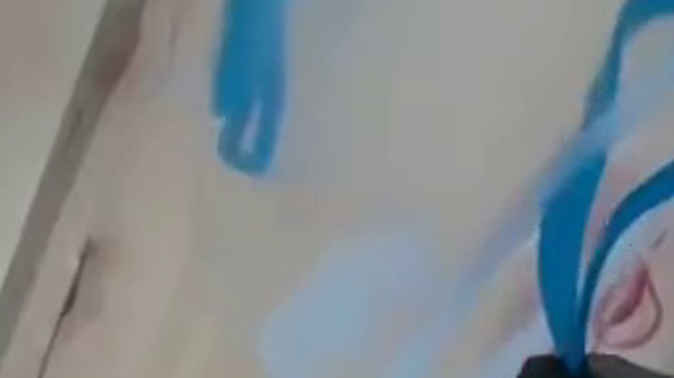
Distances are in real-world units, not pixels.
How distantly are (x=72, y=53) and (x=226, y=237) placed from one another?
0.068 meters

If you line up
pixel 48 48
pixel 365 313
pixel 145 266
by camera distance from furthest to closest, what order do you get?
1. pixel 365 313
2. pixel 145 266
3. pixel 48 48

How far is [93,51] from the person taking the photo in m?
0.243

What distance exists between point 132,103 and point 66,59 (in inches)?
0.79

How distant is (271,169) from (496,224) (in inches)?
3.61

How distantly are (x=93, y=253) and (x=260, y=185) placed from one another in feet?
0.171

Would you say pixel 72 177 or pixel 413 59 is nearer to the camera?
pixel 72 177

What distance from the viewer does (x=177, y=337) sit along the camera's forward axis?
27.2cm

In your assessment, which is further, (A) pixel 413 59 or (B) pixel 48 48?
(A) pixel 413 59

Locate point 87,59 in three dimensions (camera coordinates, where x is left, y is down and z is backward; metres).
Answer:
(0.064, -0.034, -0.243)

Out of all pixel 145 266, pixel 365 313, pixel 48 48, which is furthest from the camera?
pixel 365 313

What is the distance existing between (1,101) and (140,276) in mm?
61

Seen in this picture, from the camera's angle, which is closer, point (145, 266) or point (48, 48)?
point (48, 48)

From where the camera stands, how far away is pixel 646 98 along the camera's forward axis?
32.9 cm

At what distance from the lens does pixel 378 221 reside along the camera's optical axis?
0.292 m

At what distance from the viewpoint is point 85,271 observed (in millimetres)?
255

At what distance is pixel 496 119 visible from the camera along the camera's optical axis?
30.2cm

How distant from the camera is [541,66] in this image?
30.5 centimetres

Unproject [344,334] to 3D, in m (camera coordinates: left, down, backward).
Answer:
(-0.004, 0.051, -0.297)

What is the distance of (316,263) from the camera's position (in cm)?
28.6

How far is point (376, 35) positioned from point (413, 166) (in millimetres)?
46

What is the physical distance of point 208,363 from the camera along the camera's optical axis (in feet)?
0.912

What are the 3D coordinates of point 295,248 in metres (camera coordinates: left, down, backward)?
(0.012, 0.019, -0.281)
